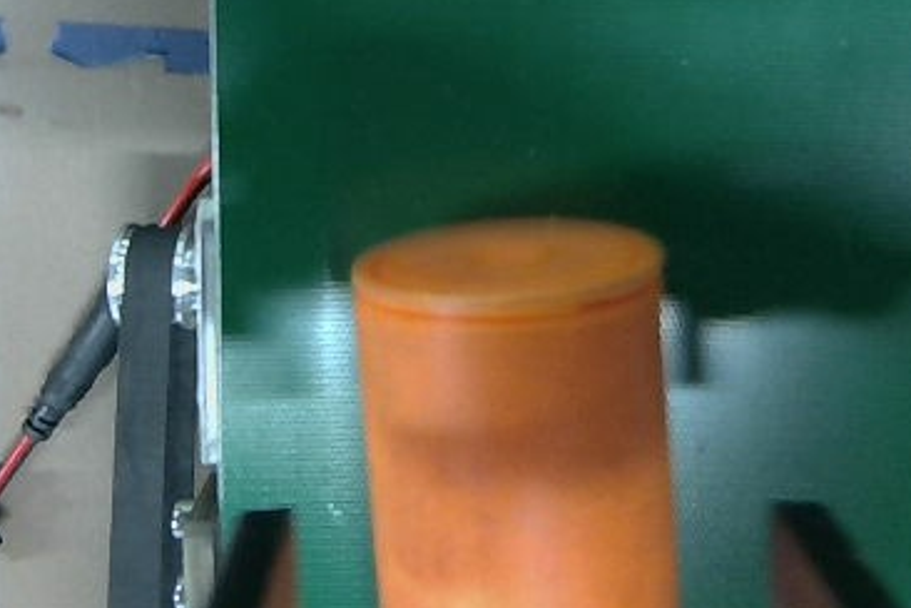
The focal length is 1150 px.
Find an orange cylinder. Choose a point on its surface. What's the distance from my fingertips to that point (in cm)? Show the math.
Where the fingertips would meet: pixel (526, 562), depth ≈ 16.0 cm
Orange cylinder: pixel (511, 357), depth ≈ 15.1 cm
Ahead = object depth - fingertip depth = 15.1 - 16.0 = -0.9 cm
Right of the fingertips ≈ -0.3 cm
Down from the fingertips ≈ -3.0 cm
Straight-line distance = sqrt(ahead^2 + right^2 + down^2) = sqrt((-0.9)^2 + (-0.3)^2 + (-3.0)^2) = 3.1 cm
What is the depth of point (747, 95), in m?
0.18
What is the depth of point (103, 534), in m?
0.28
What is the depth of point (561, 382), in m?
0.15
